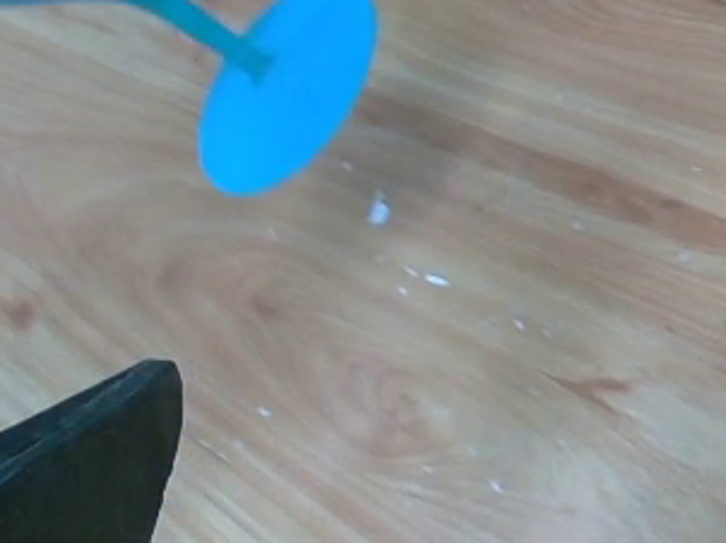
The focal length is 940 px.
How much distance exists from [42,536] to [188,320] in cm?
27.3

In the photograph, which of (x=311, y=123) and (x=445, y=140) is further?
(x=445, y=140)

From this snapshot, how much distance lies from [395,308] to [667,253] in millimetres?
99

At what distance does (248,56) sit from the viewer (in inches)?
11.20

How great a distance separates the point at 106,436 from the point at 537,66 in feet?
0.880

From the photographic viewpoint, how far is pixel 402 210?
357 mm

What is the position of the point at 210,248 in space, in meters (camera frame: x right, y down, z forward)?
(-0.061, -0.009, 0.394)

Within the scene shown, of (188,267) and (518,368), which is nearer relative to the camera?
(518,368)

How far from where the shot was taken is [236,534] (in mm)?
330

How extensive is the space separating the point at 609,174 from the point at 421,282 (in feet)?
0.253

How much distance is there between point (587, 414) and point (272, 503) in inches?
4.49

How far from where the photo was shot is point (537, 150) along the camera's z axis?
33.9 cm

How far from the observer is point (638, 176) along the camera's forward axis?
31.5cm

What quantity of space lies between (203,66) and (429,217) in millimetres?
157

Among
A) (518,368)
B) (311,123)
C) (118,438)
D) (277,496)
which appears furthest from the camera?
(277,496)

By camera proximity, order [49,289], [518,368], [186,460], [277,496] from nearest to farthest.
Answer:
[518,368] < [277,496] < [186,460] < [49,289]

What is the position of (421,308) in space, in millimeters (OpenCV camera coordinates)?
(22, 13, 334)

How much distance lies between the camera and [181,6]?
0.256 meters

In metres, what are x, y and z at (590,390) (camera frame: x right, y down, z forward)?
(0.072, 0.038, 0.291)

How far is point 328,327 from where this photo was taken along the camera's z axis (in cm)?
34.9

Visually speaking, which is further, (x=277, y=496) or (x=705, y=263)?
(x=277, y=496)

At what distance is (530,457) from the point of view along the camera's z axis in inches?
11.47

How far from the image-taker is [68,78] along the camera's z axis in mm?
490
